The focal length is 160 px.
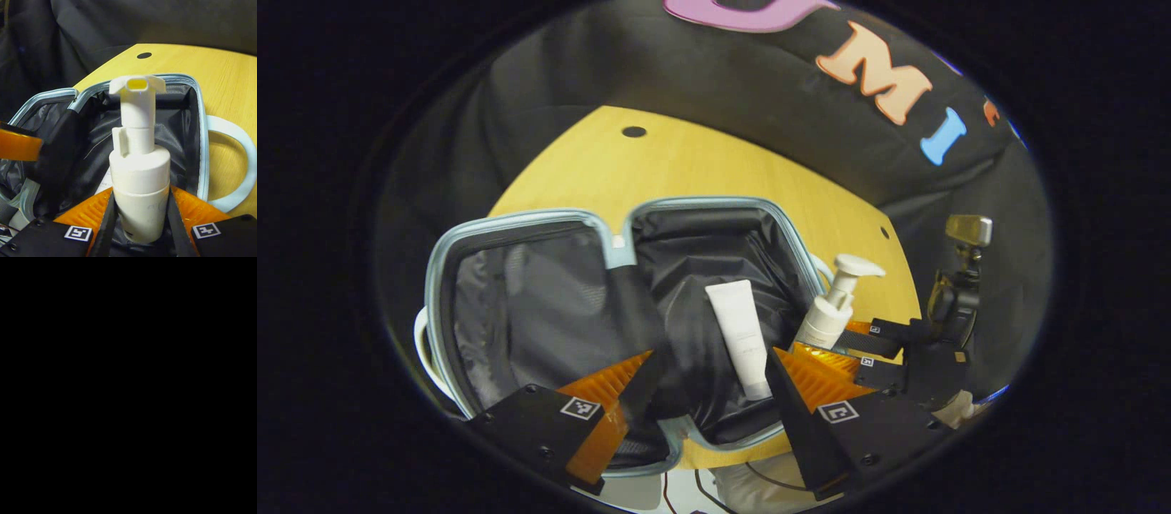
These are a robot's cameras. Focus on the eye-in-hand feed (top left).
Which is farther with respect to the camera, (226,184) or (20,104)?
(20,104)

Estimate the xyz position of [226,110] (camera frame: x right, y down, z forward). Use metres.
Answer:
(0.210, -0.042, 0.284)

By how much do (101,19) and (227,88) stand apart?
2.356ft

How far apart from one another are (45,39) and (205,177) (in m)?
1.093

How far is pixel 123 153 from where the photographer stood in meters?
0.097

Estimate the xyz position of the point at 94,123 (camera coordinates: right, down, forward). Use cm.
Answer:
(-7.4, -1.2, 32.4)

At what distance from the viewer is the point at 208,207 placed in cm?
8.5

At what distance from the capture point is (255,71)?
0.317 m

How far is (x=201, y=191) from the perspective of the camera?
122 millimetres

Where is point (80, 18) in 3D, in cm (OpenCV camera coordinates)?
(-29.5, -71.0, 64.5)

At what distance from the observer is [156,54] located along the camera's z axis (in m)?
0.523

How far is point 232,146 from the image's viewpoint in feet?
0.739

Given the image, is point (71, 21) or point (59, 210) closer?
point (59, 210)

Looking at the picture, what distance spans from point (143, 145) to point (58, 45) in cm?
106.7

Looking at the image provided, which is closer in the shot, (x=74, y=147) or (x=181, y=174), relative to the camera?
(x=181, y=174)

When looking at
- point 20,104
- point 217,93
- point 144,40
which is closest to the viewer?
point 217,93

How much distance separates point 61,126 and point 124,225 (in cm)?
20.1

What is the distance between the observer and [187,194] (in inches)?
4.30

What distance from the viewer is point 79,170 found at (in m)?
0.266

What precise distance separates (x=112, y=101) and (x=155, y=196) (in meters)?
0.260

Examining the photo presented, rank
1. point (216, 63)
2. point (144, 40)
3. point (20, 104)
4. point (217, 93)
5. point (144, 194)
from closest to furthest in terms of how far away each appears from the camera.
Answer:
point (144, 194), point (217, 93), point (216, 63), point (144, 40), point (20, 104)

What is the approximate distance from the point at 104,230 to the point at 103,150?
0.693ft

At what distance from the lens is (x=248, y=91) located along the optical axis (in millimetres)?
292
